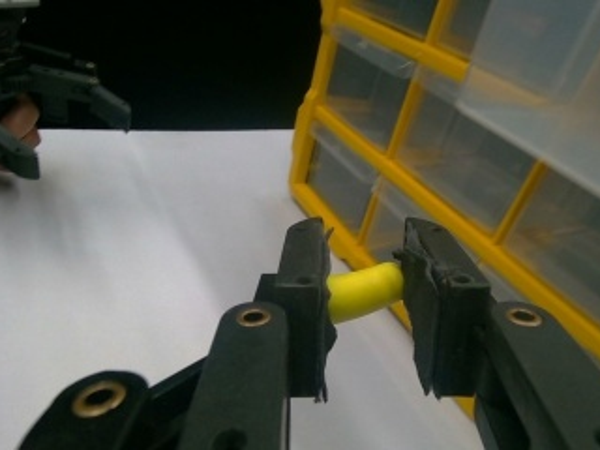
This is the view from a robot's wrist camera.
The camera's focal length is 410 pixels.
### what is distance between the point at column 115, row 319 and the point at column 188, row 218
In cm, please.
14.1 cm

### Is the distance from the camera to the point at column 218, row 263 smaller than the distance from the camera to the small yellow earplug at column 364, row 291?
nope

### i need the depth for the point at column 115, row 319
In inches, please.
12.2 in

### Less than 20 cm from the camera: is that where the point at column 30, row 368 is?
nope

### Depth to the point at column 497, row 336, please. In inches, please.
2.6 in

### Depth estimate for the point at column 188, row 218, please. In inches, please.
16.8 in

